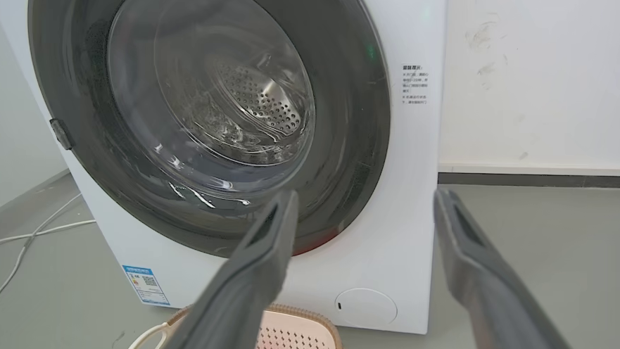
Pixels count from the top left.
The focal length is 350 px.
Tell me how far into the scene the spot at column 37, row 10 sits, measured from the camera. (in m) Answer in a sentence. The spot at column 37, row 10 has a depth from the camera of 0.470 meters.
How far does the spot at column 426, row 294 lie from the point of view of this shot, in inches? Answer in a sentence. The distance between the lens and the spot at column 426, row 294 is 22.5 inches.
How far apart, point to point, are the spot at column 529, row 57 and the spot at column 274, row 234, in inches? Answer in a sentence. Measured point to point, the spot at column 529, row 57 and the spot at column 274, row 234 are 40.0 inches apart.
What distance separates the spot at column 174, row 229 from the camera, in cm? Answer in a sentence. Looking through the camera, the spot at column 174, row 229 is about 60.0 centimeters away.
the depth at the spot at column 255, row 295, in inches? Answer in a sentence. Relative to the camera, the spot at column 255, row 295 sits at a depth of 3.3 inches.
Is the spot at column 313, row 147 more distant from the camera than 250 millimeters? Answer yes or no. yes
